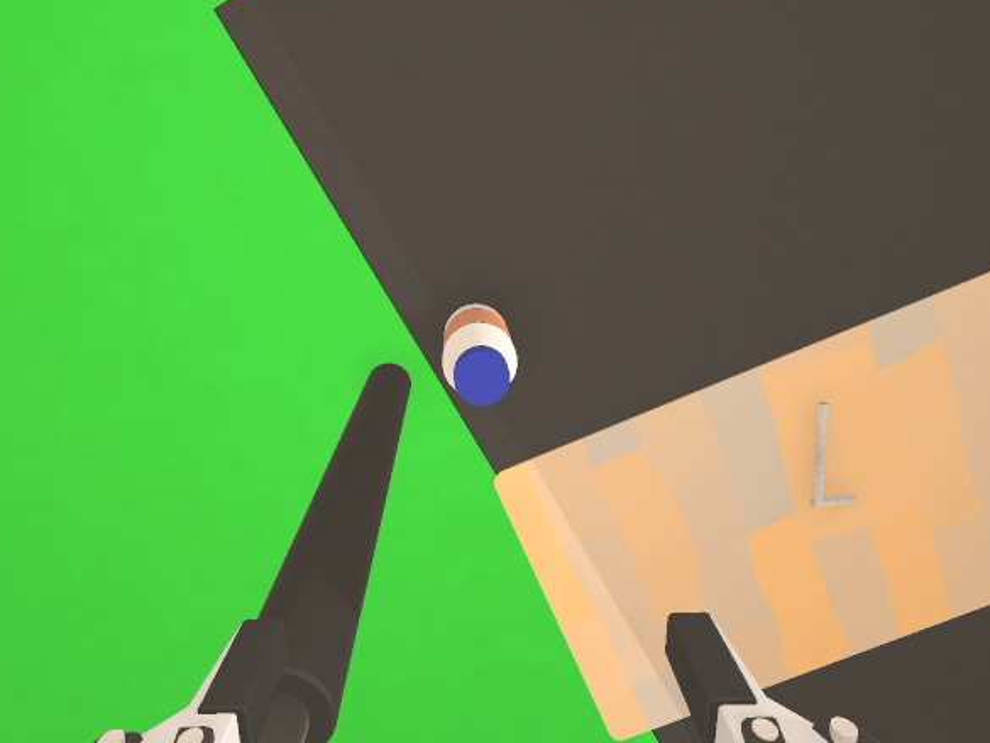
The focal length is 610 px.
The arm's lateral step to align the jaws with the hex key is 9.9 inches to the right.
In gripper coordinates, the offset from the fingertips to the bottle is 0.1 inches to the right, 0.9 inches up and 7.0 inches forward.
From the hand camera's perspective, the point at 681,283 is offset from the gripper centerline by 1.7 inches up.
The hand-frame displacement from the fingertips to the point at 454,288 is 0.5 inches to the left, 1.6 inches up and 10.9 inches forward.
